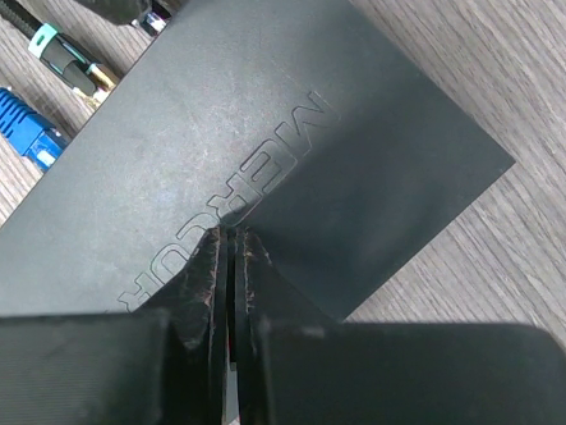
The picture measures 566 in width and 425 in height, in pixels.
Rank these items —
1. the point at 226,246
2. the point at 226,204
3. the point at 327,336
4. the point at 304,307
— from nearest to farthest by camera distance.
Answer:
1. the point at 327,336
2. the point at 304,307
3. the point at 226,246
4. the point at 226,204

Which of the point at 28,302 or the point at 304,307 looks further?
the point at 28,302

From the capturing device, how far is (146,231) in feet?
0.508

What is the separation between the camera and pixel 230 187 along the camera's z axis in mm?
150

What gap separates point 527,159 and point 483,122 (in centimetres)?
1.8

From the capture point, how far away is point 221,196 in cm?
15.1

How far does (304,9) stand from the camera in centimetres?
13.7

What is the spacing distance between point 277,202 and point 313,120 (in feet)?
0.086

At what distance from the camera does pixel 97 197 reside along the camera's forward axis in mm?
154

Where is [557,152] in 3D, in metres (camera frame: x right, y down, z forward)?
(0.087, -0.019, 0.165)

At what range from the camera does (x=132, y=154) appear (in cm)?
15.0

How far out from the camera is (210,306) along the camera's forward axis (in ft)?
0.293

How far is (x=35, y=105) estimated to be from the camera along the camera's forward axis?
17.4cm

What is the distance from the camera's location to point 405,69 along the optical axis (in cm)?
13.9

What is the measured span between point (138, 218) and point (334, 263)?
0.062 meters

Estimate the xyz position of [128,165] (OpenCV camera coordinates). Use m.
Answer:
(-0.048, -0.014, 0.151)

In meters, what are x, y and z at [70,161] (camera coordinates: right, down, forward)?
(-0.067, -0.016, 0.152)

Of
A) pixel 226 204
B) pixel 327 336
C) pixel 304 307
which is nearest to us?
pixel 327 336

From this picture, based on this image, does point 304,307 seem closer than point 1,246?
Yes

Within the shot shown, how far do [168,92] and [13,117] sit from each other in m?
0.057

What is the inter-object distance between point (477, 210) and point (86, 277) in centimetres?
13.0
